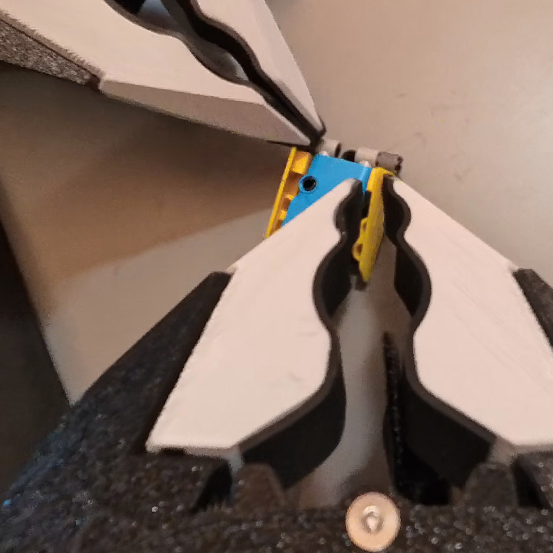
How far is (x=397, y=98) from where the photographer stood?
169mm

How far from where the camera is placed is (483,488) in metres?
0.06

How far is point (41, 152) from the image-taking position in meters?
0.23

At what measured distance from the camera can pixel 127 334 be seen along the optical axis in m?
0.19

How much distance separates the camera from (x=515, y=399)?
6.5 centimetres

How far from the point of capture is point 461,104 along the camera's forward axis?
15.8 centimetres

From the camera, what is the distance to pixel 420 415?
0.07 meters
